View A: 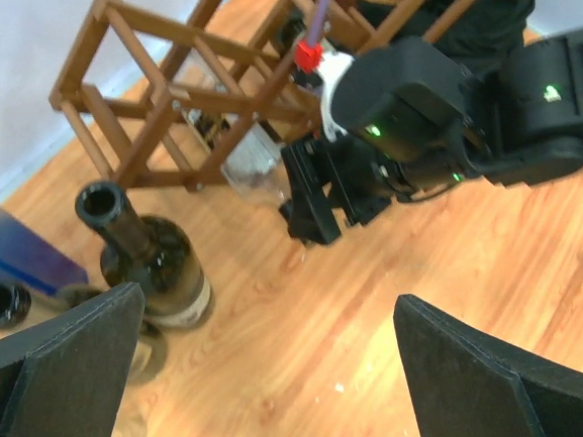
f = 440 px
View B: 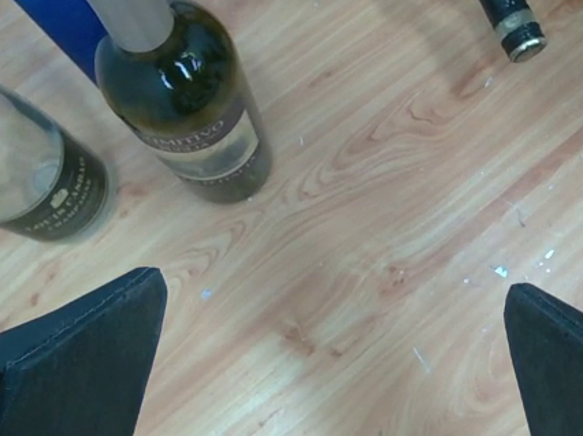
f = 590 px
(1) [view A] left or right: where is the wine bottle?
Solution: Left.
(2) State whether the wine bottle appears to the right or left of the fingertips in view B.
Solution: Left.
